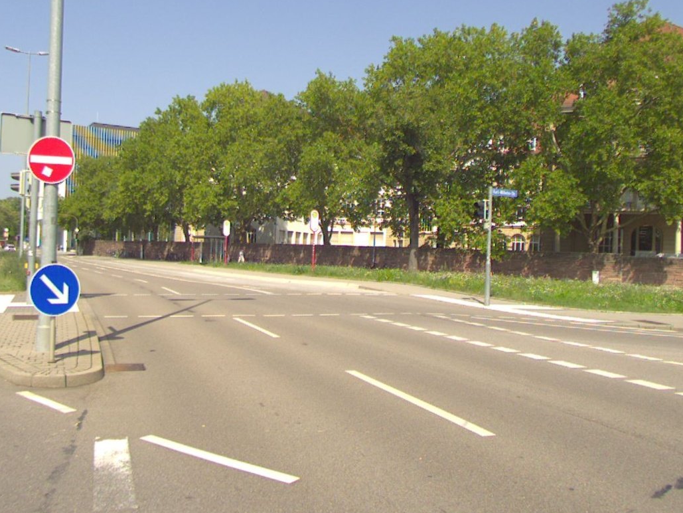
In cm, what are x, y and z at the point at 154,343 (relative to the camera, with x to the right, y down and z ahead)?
(-279, 126, 958)

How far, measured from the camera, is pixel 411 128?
33.2 meters

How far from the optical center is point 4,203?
7.52m

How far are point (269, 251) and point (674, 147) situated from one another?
34899mm

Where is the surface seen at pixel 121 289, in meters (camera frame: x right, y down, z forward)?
(-6.93, 1.00, 20.12)

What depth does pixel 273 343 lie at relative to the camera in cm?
1017

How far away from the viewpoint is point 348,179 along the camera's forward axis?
169 ft

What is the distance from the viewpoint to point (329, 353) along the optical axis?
365 inches

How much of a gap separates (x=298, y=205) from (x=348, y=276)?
26429 millimetres

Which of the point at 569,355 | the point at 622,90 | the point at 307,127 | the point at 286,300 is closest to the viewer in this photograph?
the point at 569,355

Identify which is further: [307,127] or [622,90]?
[307,127]

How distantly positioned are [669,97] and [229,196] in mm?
36637

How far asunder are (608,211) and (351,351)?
44.2 metres

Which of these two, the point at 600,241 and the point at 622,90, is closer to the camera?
the point at 622,90

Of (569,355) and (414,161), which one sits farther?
(414,161)

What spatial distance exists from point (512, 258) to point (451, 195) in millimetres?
7591

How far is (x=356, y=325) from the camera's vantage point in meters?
12.8

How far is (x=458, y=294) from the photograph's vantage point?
22.5 m

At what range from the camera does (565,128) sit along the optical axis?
2005 inches

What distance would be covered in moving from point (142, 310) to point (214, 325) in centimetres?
304

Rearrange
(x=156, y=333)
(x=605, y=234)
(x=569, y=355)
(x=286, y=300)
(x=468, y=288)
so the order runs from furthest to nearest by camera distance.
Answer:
(x=605, y=234), (x=468, y=288), (x=286, y=300), (x=156, y=333), (x=569, y=355)

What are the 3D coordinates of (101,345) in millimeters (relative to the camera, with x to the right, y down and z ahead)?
(-3491, 1251, 9274)

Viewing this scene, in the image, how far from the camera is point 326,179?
181 feet
